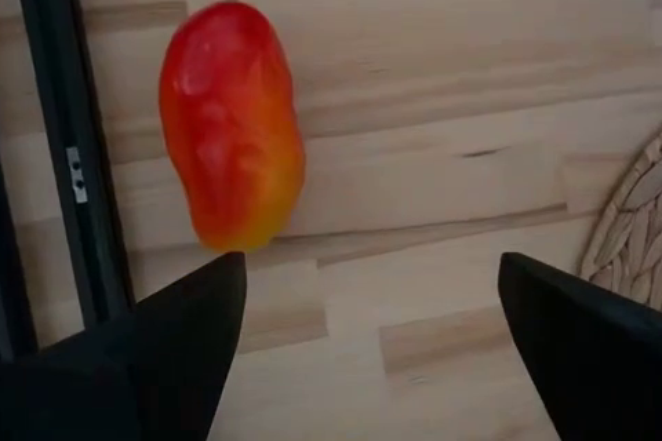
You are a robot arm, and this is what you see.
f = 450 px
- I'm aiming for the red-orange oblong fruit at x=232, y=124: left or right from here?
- Left
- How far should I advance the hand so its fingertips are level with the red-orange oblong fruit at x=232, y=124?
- 9.3 centimeters
